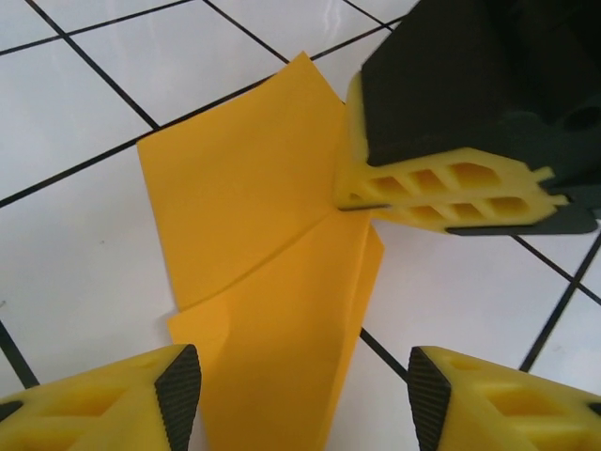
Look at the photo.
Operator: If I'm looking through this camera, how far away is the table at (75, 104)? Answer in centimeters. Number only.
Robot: 19.4
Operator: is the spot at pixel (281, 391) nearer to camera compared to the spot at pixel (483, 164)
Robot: no
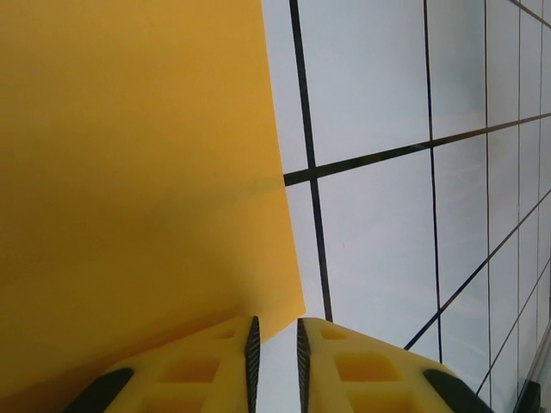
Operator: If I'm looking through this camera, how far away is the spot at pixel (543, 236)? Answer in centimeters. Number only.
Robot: 43.0
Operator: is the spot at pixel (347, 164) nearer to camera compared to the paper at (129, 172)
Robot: no
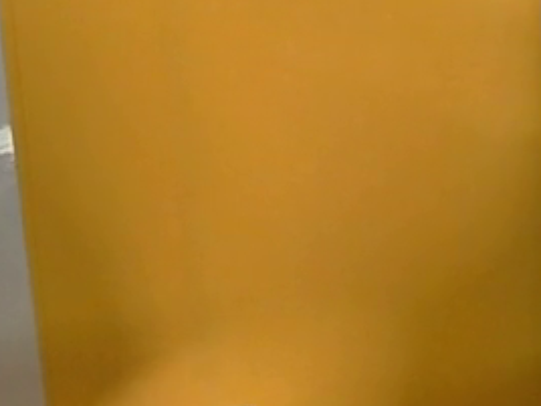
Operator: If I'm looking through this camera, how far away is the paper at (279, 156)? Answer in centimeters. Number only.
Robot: 12.0
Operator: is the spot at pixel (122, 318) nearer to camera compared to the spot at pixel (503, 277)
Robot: yes
